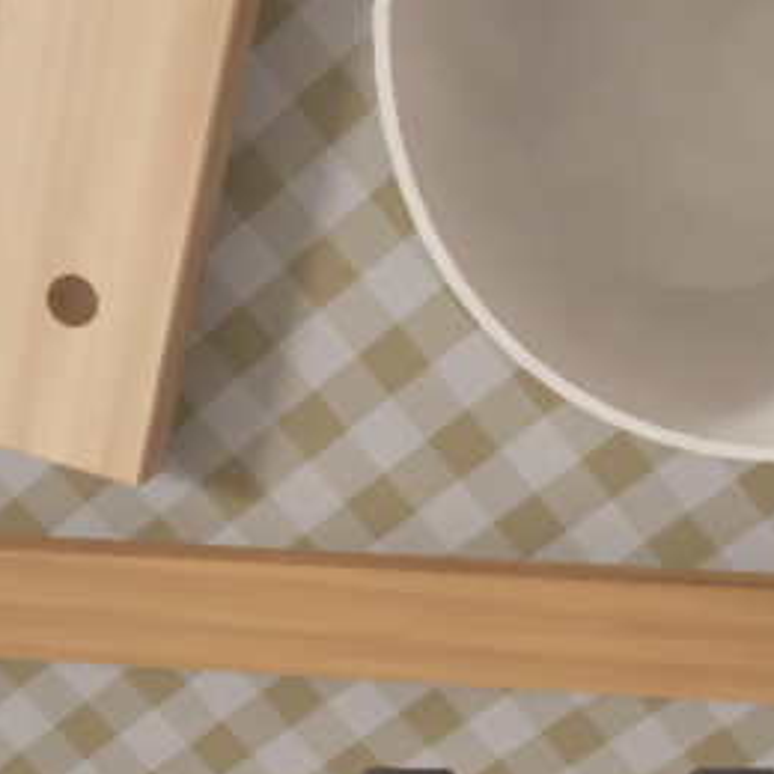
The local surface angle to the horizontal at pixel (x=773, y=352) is 75 degrees.
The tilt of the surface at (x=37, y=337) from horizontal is 0 degrees.
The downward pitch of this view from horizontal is 75 degrees.
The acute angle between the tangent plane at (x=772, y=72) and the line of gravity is 90 degrees.
